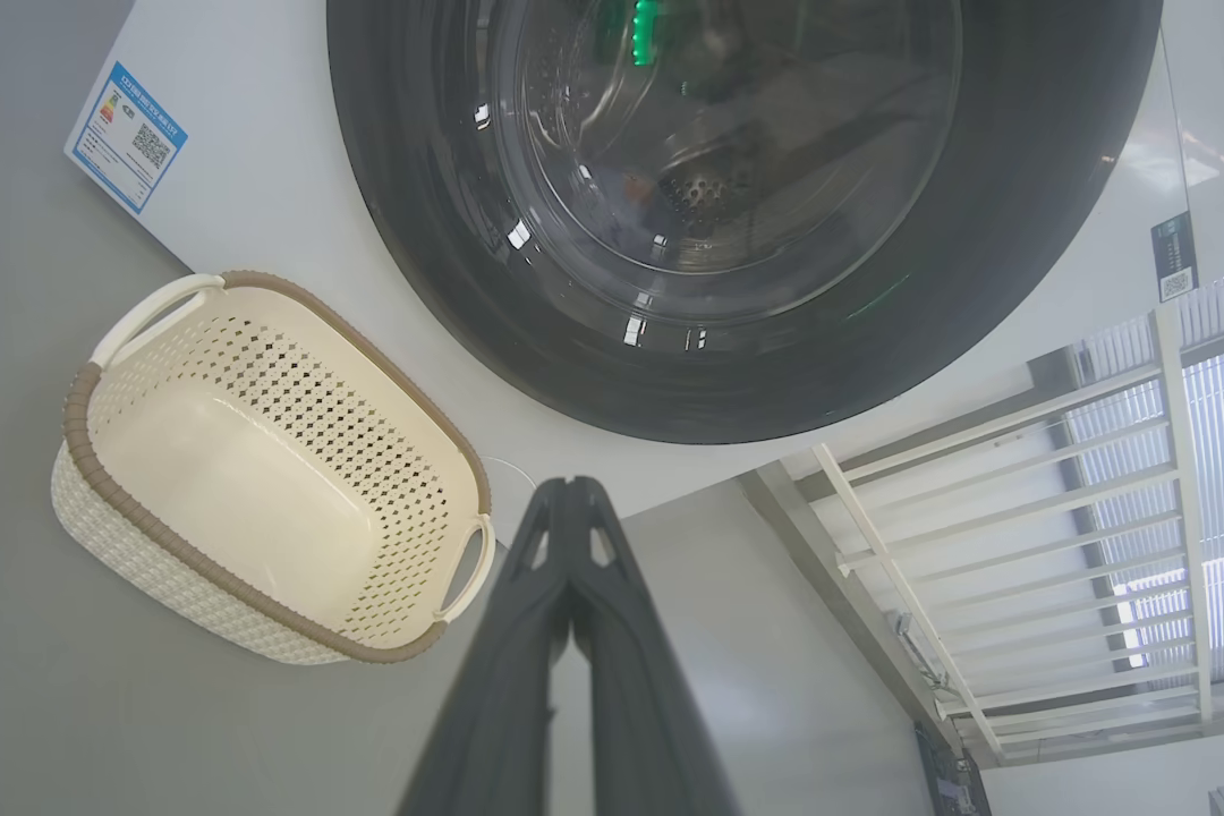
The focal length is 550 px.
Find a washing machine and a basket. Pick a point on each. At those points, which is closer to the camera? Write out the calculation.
Washing machine: at (713, 230), depth ≈ 42.3 cm
Basket: at (270, 485), depth ≈ 49.6 cm
Comparison: 42.3 < 49.6
Closer to the camera: washing machine
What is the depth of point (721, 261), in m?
0.43
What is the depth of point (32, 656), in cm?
31.9
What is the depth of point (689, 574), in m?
1.05
